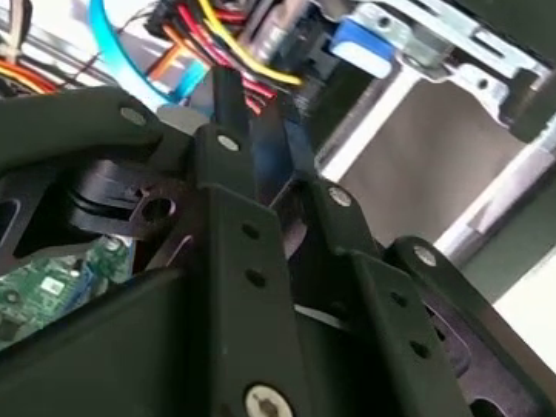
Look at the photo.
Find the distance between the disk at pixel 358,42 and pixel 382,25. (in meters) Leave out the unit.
0.009

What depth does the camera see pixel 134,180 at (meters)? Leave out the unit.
0.107

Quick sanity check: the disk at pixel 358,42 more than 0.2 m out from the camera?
no

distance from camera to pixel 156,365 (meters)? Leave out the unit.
0.072

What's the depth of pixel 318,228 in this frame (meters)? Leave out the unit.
0.117

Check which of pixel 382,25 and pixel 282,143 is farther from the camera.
pixel 382,25

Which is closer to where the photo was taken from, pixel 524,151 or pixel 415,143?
pixel 524,151

